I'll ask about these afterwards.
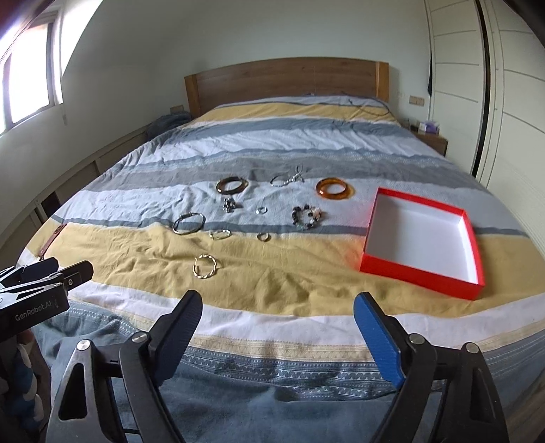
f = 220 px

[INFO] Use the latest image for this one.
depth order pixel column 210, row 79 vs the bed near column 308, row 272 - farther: pixel column 210, row 79
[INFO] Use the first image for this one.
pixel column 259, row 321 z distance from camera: 23.6 cm
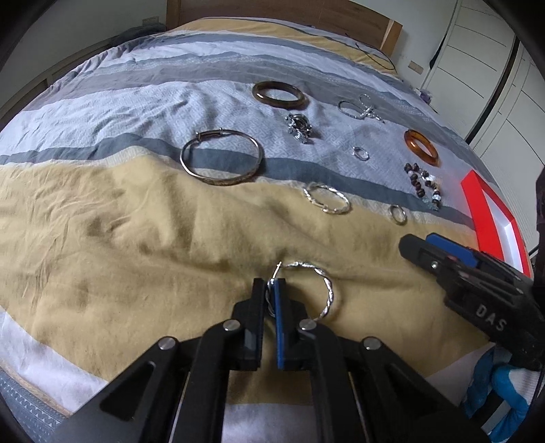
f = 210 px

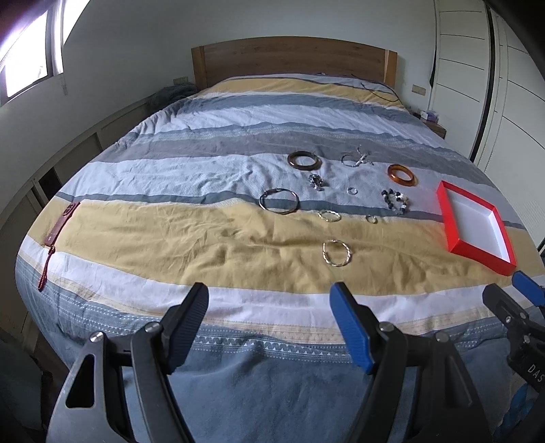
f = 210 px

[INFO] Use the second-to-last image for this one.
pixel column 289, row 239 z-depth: 12.3 cm
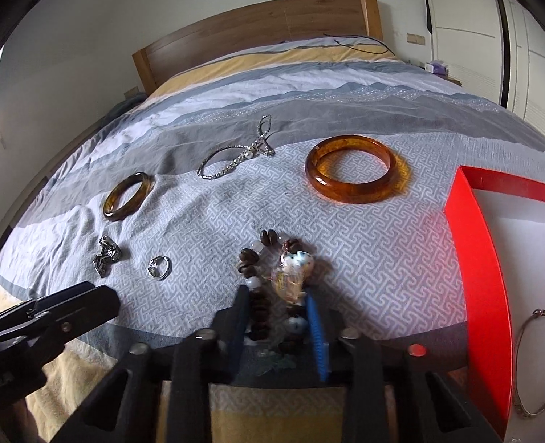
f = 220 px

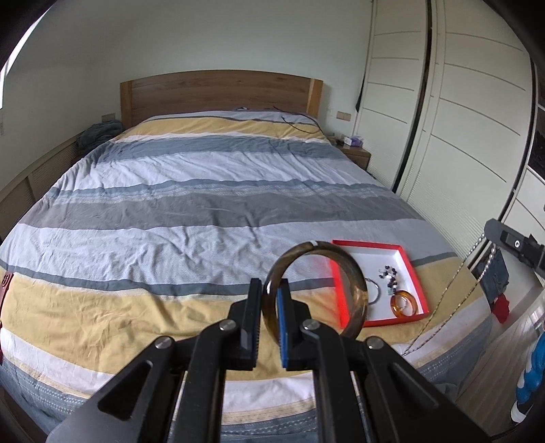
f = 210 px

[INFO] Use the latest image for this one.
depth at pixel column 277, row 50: 132.5 cm
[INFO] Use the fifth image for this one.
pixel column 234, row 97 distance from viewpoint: 150.1 cm
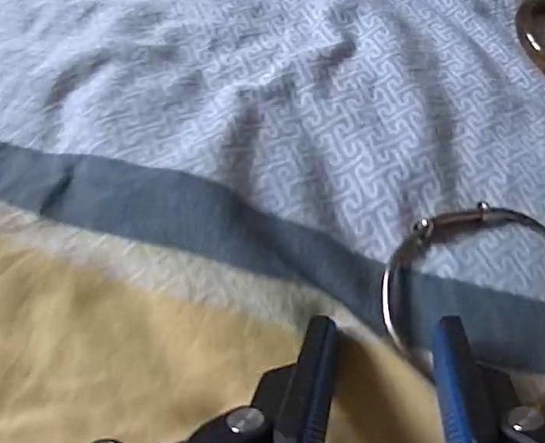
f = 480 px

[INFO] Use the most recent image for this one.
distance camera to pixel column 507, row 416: 7.4 cm
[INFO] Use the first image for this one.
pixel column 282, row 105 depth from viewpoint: 139.6 cm
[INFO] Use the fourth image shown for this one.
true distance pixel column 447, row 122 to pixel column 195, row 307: 32.3 cm
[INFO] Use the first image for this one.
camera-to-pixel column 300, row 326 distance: 22.6 cm
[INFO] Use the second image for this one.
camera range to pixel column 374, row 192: 17.6 cm
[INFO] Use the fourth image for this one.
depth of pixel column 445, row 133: 17.6 cm
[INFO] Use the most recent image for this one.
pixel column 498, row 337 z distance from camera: 12.3 cm
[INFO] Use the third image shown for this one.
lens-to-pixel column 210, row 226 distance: 32.8 cm
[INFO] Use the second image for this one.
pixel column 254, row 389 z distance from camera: 8.0 cm
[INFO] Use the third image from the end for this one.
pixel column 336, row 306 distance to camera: 9.7 cm
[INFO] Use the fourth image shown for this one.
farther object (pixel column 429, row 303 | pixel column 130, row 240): pixel column 130, row 240
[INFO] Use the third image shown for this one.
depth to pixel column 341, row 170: 44.6 cm
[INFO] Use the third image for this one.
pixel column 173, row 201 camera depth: 38.2 cm
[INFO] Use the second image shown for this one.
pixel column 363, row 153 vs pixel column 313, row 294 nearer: pixel column 313, row 294
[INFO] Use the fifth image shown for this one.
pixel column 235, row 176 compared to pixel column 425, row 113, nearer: pixel column 235, row 176
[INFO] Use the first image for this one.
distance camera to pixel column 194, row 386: 16.8 cm
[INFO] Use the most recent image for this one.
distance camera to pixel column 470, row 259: 13.5 cm
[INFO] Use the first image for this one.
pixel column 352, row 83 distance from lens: 148.2 cm
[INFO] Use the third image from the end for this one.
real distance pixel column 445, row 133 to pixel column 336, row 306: 22.5 cm
